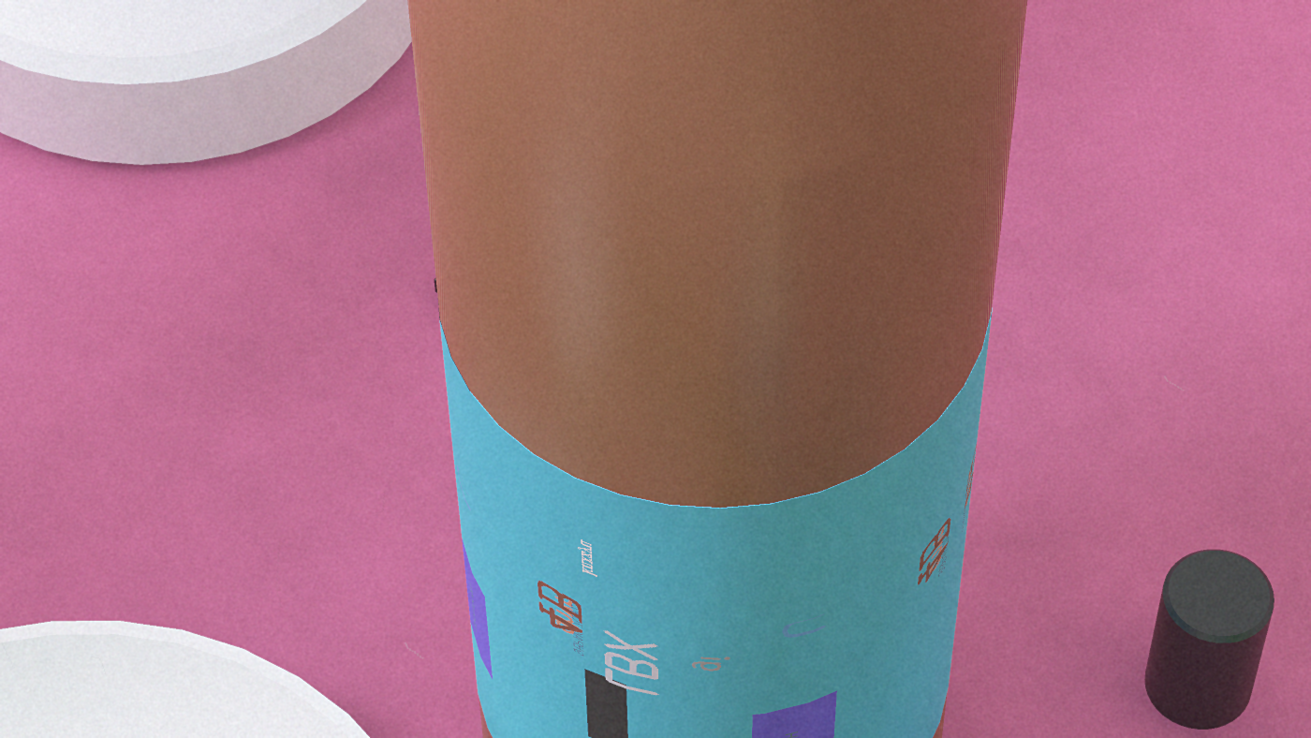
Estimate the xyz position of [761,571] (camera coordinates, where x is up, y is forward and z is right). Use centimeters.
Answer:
(-3.2, 52.8, 1.7)

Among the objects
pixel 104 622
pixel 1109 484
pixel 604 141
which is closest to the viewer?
pixel 604 141

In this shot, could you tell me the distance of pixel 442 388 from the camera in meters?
0.717

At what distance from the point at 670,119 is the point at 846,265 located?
0.039 m

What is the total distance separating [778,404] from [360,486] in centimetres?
22.6

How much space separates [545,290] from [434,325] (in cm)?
24.8

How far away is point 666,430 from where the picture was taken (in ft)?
1.631

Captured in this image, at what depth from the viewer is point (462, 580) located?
68.9 centimetres

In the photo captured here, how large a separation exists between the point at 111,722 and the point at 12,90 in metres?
0.159

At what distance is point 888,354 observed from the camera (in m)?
0.494

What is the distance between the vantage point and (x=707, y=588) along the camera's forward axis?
53.1 cm

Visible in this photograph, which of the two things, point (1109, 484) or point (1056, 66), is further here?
point (1056, 66)

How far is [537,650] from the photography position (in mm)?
568

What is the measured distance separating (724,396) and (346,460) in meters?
0.230

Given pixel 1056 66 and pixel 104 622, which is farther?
pixel 1056 66

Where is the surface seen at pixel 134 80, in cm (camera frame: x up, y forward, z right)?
(6.2, 72.7, -11.2)

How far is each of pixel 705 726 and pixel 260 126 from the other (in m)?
0.234

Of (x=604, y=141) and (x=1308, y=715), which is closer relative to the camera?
(x=604, y=141)

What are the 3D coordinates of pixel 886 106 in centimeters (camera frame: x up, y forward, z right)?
(3.5, 45.1, 3.1)

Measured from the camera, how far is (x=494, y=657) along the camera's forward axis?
1.934ft

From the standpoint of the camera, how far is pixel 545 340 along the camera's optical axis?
0.491m

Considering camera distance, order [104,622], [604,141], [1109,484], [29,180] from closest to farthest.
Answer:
1. [604,141]
2. [104,622]
3. [1109,484]
4. [29,180]

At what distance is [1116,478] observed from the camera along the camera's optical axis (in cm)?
70.2
